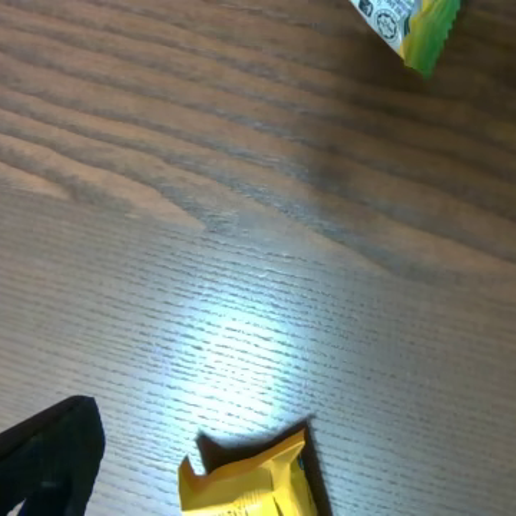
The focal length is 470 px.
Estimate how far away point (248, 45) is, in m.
0.176
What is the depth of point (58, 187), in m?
0.195
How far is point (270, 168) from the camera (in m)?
0.184
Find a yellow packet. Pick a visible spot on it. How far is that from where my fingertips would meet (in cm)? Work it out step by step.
Where the fingertips would meet: at (307, 422), depth ≈ 9.5 cm
Yellow packet: at (258, 486), depth ≈ 18.6 cm
Forward = object depth - fingertip depth = 18.6 - 9.5 = 9.1 cm
Right of the fingertips ≈ -2.0 cm
Down from the fingertips ≈ 5.8 cm
Total distance = sqrt(forward^2 + right^2 + down^2) = sqrt(9.1^2 + (-2.0)^2 + 5.8^2) = 11.0 cm
